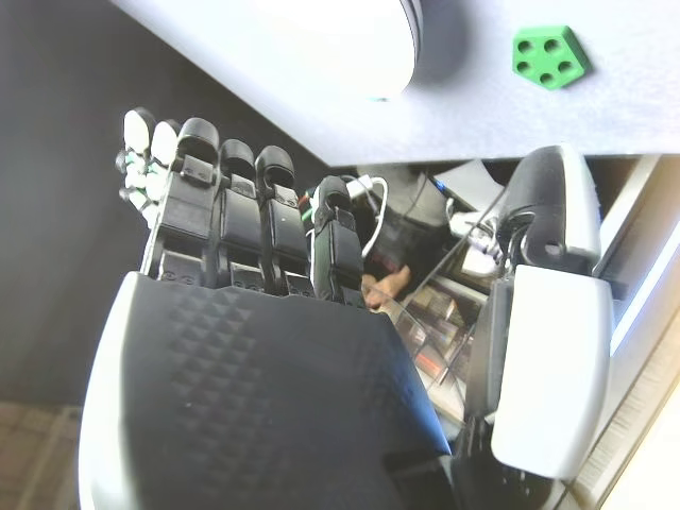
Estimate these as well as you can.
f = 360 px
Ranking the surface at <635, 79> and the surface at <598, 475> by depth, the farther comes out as the surface at <598, 475>.
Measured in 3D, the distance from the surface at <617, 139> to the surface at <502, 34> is 13 centimetres.
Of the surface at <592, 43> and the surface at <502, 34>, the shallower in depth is the surface at <592, 43>.
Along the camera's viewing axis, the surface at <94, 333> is 92 centimetres out.
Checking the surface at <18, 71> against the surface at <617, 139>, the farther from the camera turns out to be the surface at <18, 71>.
